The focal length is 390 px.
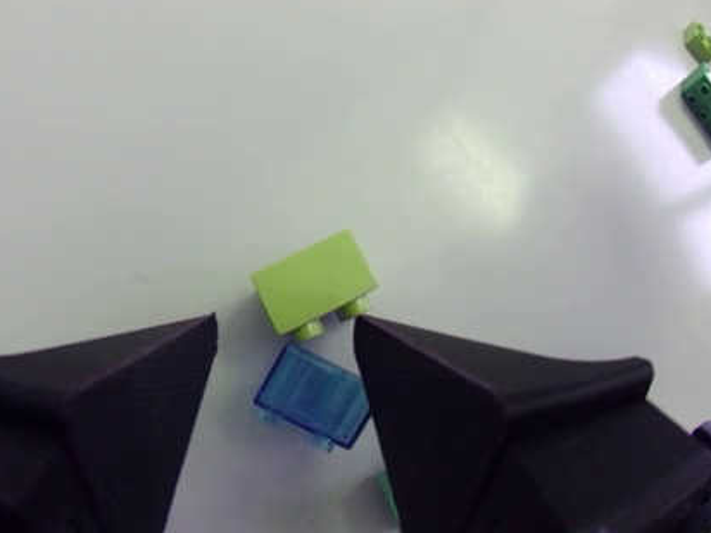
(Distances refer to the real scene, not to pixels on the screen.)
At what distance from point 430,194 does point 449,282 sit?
3.5 centimetres

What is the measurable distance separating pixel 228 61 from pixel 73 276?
0.114m

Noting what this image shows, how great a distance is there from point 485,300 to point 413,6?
0.144 meters

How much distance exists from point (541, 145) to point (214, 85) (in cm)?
14.9

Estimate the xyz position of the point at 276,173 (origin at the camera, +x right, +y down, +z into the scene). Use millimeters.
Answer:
(-29, -35, 143)

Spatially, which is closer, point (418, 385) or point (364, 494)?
point (418, 385)

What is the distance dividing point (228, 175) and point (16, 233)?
0.334ft

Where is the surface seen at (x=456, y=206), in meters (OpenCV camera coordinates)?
(0.041, -0.023, 0.151)

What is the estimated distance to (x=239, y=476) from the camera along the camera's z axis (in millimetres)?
126

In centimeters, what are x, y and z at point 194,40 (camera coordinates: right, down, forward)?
(-7.1, -10.3, 14.6)

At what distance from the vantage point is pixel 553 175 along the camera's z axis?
161 millimetres

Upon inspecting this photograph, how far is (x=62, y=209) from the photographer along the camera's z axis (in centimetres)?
12.8

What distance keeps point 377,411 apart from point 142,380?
5.5 cm

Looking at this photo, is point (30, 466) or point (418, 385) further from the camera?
point (418, 385)

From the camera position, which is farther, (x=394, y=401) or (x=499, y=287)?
(x=499, y=287)

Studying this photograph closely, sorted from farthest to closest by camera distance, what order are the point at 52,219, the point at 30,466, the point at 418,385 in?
1. the point at 52,219
2. the point at 418,385
3. the point at 30,466

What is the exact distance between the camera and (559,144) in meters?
0.164

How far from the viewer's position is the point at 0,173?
0.124 m

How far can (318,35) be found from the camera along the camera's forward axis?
6.08 inches

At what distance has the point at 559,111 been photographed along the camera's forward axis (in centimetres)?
16.7

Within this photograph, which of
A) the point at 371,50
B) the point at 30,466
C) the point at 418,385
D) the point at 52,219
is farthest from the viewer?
the point at 371,50

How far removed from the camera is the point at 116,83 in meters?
0.138

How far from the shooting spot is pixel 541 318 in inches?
5.91
